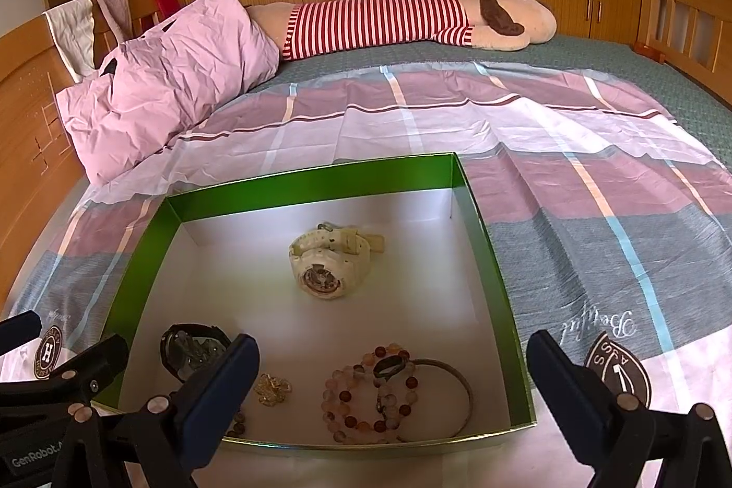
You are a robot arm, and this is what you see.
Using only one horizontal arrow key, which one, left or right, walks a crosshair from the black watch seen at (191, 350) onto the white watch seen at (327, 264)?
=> right
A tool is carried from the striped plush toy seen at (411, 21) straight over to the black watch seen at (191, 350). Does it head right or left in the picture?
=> left
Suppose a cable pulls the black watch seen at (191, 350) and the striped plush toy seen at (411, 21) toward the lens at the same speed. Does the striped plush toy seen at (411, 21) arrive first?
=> no
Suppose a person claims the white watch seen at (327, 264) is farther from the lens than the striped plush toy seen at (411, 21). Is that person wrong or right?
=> wrong
